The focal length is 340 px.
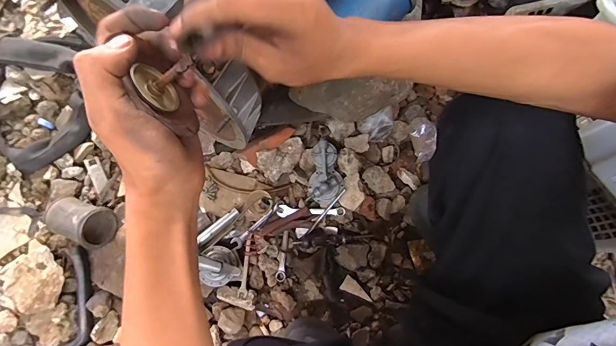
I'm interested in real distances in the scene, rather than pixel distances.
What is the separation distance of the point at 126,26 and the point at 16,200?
73.5 cm

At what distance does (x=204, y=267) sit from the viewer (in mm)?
632

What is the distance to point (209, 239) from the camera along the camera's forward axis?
2.241 ft

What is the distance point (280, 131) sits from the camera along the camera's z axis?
71.7 cm

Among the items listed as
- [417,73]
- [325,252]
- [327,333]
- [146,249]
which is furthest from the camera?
[325,252]

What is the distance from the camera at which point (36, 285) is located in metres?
0.650

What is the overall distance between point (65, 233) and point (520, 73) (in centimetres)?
80.1

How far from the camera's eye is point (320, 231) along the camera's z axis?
711 millimetres

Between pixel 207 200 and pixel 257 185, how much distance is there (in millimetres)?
110

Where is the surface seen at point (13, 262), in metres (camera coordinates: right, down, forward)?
(-0.600, 0.183, 0.683)

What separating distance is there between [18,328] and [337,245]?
25.65 inches

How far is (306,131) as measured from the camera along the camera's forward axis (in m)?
0.741

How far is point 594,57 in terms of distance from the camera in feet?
0.820

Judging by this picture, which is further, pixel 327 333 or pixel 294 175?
pixel 294 175

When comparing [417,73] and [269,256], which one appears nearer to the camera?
[417,73]

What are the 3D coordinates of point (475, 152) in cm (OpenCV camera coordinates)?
(16.3, -2.0, 32.7)

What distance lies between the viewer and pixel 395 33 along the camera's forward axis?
0.271 metres

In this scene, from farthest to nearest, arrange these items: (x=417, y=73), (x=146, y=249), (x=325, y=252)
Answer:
(x=325, y=252), (x=417, y=73), (x=146, y=249)

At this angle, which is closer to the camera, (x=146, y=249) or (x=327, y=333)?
(x=146, y=249)

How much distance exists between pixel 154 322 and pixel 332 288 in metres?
0.502

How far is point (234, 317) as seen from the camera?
660mm

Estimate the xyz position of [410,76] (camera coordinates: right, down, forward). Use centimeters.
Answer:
(8.8, -8.3, 29.0)

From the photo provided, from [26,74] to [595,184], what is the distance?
3.663ft
